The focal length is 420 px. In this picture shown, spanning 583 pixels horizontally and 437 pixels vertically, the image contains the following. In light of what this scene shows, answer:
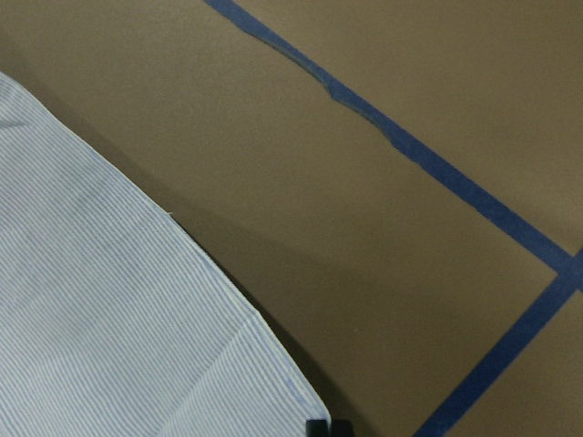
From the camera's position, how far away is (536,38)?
0.666 ft

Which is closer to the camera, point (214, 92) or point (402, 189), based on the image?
point (402, 189)

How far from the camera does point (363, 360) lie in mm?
206

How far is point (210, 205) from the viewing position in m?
0.231

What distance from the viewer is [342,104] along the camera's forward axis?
22.0 cm

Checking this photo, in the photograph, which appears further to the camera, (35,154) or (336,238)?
(35,154)

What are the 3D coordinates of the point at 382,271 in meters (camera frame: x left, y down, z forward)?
(-0.044, 0.027, 0.208)

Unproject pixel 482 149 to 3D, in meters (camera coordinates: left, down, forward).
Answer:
(-0.092, -0.033, 0.204)

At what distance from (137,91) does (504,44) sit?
0.656ft

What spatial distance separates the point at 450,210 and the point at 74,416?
231 millimetres

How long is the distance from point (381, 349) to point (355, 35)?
0.529 feet

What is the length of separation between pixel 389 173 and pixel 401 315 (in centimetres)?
7.0

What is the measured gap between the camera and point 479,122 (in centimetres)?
20.5

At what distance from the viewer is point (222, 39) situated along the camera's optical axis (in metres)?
0.239

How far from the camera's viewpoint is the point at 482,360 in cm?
19.5

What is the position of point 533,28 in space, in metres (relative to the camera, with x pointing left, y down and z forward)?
(-0.117, -0.092, 0.204)

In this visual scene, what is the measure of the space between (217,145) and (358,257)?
99 millimetres

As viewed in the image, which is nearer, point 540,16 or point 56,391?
point 540,16

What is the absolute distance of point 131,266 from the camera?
23.6cm

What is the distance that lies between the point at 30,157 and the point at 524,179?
0.276 meters

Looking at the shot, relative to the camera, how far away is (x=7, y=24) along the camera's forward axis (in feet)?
0.897
